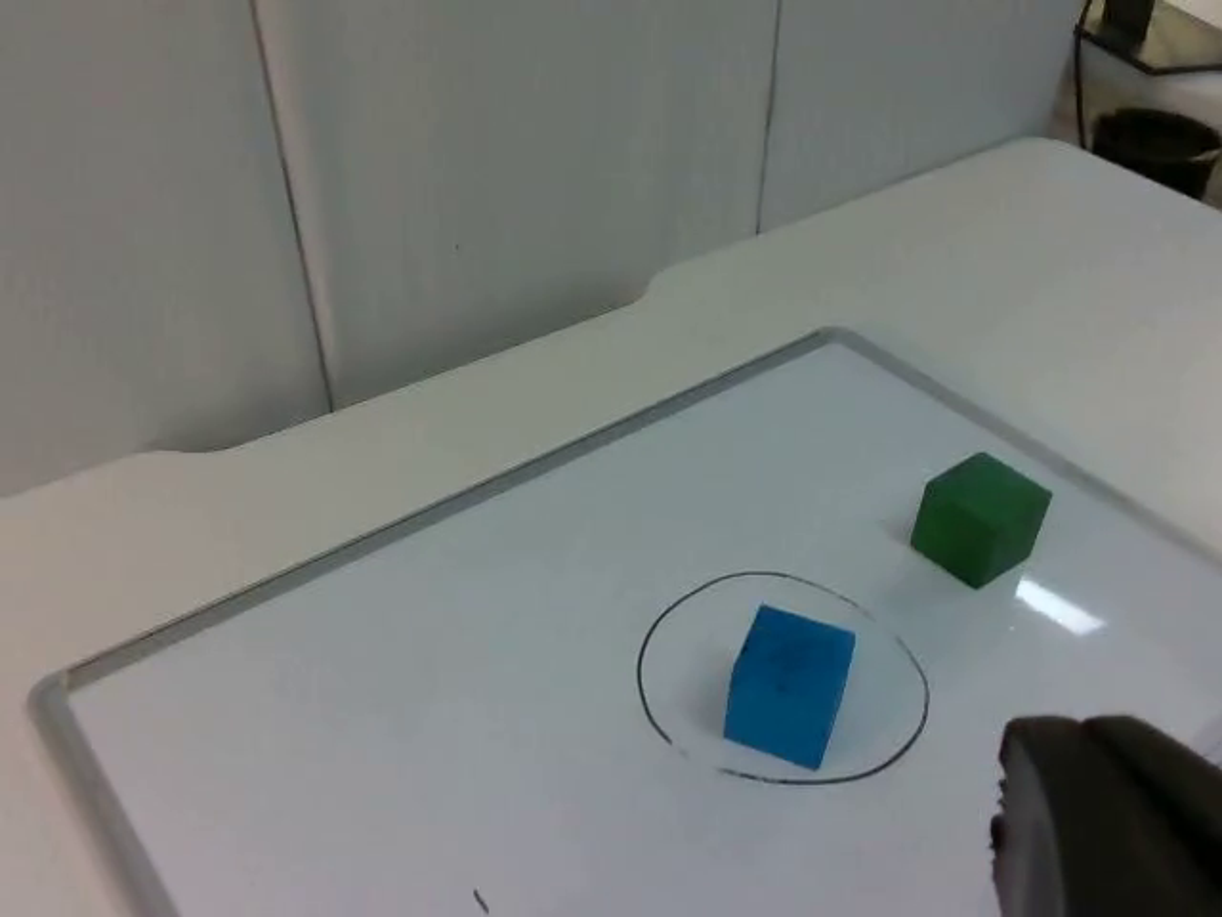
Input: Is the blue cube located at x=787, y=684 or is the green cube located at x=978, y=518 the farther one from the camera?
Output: The green cube
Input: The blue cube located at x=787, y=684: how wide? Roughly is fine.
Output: 0.05 m
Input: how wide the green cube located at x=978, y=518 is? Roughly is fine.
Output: 0.07 m
